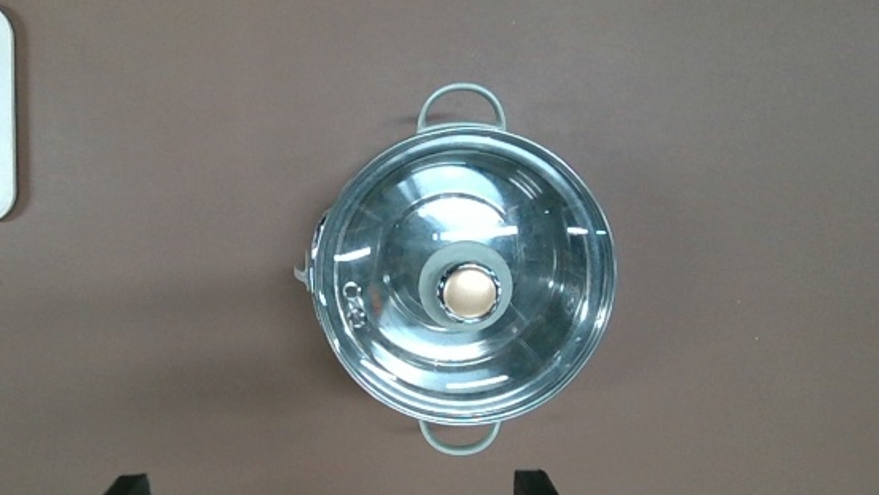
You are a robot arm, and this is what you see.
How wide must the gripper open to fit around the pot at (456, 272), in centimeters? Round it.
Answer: 25 cm
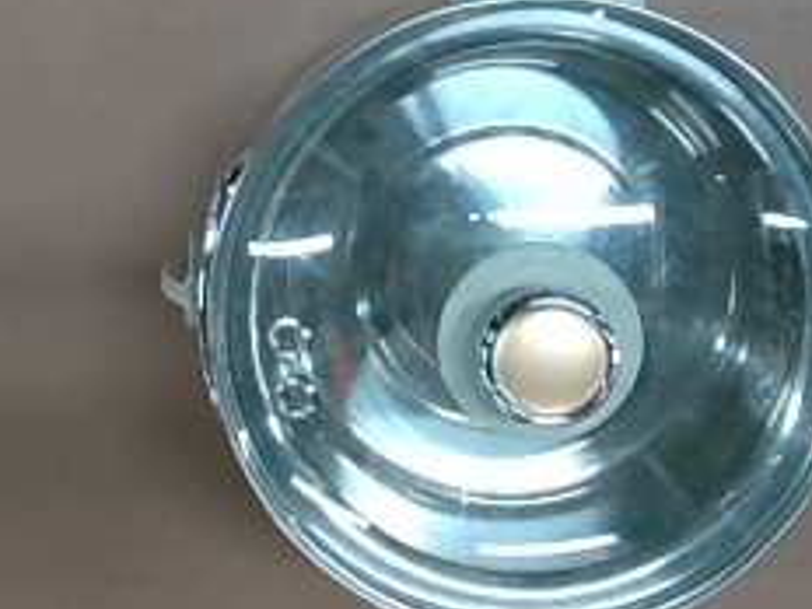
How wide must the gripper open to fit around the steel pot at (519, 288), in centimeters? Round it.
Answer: 25 cm
